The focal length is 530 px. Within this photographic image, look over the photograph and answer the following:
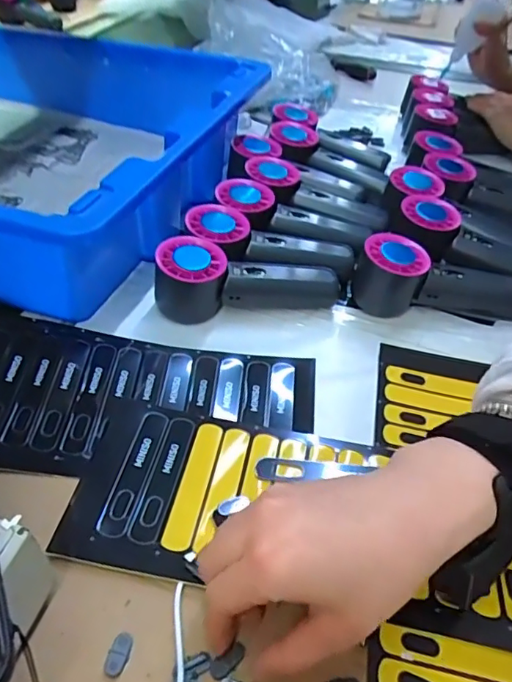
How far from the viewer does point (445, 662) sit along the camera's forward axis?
0.269 metres

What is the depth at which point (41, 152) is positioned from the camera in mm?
660

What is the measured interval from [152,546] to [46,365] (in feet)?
0.523

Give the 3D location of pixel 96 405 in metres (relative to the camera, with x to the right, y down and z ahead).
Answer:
(-0.114, 0.047, 0.379)

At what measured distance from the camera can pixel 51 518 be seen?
315mm

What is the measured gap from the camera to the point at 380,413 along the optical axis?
1.274 feet

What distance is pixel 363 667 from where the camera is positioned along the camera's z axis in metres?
0.258

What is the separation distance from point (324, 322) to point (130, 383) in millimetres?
179

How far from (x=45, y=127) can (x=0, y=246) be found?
32.9 centimetres

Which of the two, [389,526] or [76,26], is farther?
[76,26]

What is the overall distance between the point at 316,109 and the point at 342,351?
48.1cm

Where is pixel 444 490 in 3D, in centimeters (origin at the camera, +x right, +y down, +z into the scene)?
(8.6, 6.8, 24.0)

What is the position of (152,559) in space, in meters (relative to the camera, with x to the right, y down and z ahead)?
(-0.061, 0.128, 0.310)

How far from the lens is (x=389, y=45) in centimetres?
103.1

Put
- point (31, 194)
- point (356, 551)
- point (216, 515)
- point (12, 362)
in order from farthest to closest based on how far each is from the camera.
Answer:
point (31, 194), point (12, 362), point (216, 515), point (356, 551)

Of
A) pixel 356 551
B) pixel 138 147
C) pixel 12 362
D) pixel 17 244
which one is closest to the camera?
pixel 356 551

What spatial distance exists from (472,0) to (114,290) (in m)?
1.195

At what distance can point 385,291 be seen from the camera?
504 mm

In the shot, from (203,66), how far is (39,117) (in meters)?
0.256

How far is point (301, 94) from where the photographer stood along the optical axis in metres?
0.761

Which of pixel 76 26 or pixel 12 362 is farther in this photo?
pixel 76 26

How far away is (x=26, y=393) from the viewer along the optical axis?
376mm

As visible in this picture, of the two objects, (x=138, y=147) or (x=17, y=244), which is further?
(x=138, y=147)
